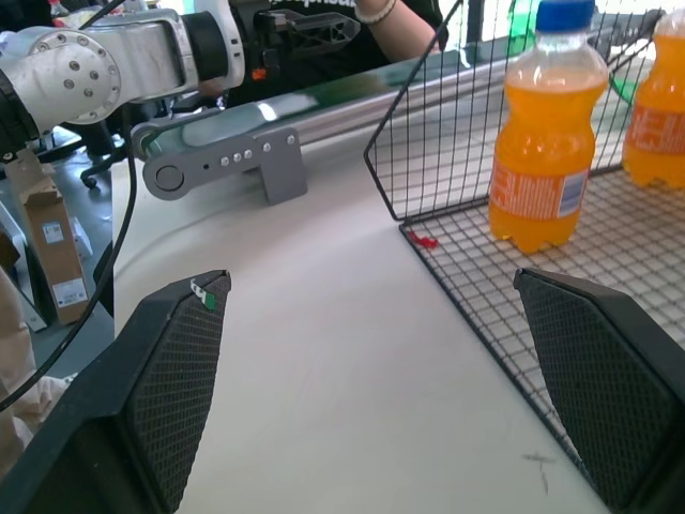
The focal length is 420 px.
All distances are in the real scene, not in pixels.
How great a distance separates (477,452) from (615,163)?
1.028 ft

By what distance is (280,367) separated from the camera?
0.826ft

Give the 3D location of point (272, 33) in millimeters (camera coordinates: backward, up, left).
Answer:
(-351, 186, 54)

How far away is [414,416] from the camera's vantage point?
0.216 metres

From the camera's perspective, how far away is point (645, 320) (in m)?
0.069

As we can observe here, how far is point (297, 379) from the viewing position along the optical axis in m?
0.243

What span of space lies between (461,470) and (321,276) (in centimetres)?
16.4

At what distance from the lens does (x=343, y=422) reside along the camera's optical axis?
0.715 ft

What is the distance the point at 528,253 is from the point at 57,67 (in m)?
0.346

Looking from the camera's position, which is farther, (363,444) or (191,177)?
(191,177)

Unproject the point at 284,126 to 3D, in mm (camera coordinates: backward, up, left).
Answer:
(-384, 118, 49)

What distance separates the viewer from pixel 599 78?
0.242m

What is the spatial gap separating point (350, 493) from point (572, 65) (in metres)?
0.256

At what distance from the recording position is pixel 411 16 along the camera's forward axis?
68.7 cm

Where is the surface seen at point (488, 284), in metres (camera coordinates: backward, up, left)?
(-0.286, -0.019, -0.102)

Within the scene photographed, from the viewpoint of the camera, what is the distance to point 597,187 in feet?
1.171

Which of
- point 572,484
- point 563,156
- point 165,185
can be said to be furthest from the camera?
point 165,185

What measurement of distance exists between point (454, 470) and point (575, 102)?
0.699ft

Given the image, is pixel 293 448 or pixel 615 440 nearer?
pixel 615 440

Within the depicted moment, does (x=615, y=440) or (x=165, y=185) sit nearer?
(x=615, y=440)

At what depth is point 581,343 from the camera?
76 millimetres

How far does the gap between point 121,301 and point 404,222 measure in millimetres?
236

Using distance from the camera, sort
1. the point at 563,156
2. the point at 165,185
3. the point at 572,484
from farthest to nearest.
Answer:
the point at 165,185
the point at 563,156
the point at 572,484
